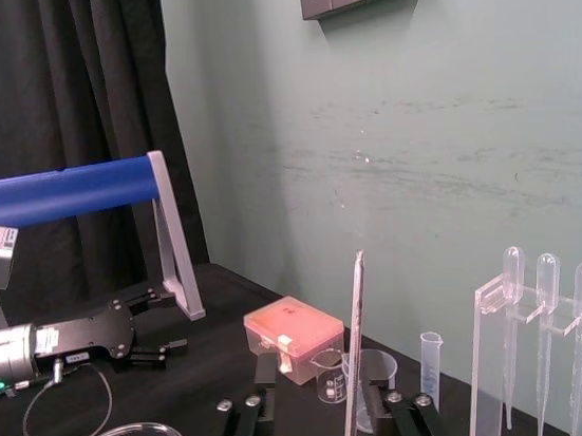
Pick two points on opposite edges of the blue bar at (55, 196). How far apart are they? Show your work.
True size ≈ 6.9 cm
Endpoints: (52, 171), (59, 218)
Size in pixels = √((59 - 52)² + (218 - 171)²) = 48 px
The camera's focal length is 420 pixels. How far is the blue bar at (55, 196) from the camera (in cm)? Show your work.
Distance from the camera = focal length × true size / size in pixels = 420 × 6.9 / 48 = 60.4 cm
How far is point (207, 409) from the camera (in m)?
0.490
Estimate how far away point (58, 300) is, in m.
1.179
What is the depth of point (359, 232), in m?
0.945
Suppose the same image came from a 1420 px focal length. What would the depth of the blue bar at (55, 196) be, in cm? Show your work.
Distance from the camera = focal length × true size / size in pixels = 1420 × 6.9 / 48 = 204.1 cm
